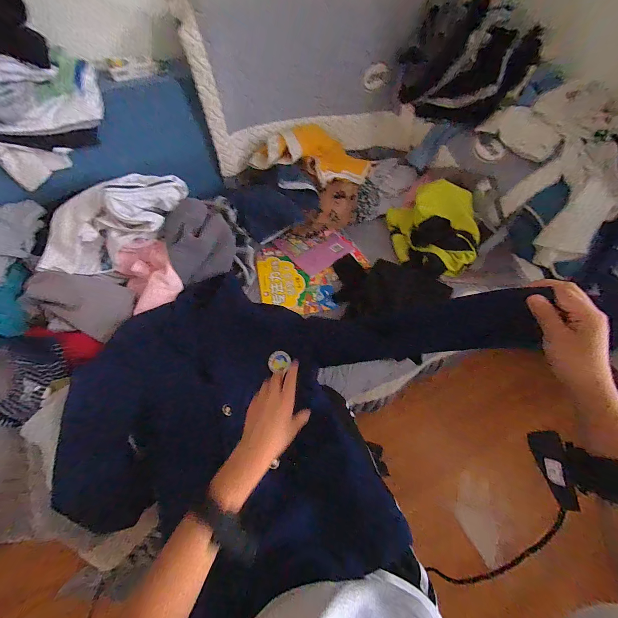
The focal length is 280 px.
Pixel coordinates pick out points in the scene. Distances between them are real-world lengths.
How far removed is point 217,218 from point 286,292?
243 millimetres

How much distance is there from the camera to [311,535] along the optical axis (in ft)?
1.279

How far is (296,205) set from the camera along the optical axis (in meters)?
0.747

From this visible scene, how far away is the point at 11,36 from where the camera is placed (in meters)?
0.538

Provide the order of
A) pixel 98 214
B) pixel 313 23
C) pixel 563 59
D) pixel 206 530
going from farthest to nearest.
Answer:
1. pixel 563 59
2. pixel 313 23
3. pixel 98 214
4. pixel 206 530

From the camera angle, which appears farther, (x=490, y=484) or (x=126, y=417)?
(x=490, y=484)

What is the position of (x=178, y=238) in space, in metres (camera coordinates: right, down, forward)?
(-0.290, -0.157, 0.616)

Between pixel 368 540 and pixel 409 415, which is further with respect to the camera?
pixel 409 415

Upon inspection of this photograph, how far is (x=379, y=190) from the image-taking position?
0.885 metres

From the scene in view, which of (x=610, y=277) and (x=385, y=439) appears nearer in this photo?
(x=610, y=277)

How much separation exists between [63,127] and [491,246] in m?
1.082

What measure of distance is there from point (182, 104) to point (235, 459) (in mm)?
864

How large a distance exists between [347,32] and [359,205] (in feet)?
1.405

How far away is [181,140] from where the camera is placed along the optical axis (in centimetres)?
77.6

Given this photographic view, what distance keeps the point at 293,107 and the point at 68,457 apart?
38.39 inches

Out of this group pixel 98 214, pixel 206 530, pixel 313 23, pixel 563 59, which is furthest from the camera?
pixel 563 59

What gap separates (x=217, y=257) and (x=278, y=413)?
1.477 feet

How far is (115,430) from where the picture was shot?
0.483 m

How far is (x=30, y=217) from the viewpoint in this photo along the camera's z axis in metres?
0.644

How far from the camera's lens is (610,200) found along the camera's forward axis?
65.0 centimetres

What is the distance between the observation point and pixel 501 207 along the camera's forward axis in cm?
75.4

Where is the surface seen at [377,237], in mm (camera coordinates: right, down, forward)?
(206, -214, 831)

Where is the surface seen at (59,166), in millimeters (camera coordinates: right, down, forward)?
(-611, -347, 677)
